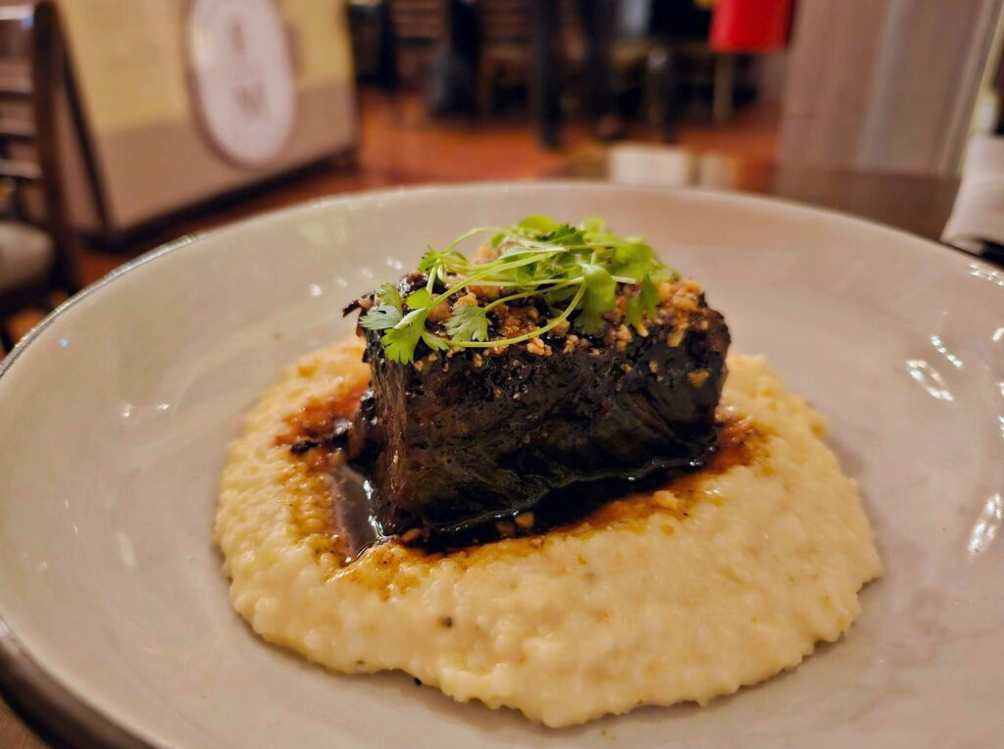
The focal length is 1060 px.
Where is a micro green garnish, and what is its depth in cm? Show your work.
Position in the image: (522, 276)
Endpoints: (360, 322), (655, 258)
Size in pixels = √((655 − 360)² + (322 − 258)²) = 302 px
True size ≈ 7.0 cm
Distance from the camera = focal length × true size / size in pixels = 1060 × 7.0 / 302 = 24.6 cm
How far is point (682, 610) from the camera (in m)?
0.211
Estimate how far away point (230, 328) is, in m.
0.282
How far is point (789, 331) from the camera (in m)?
0.299
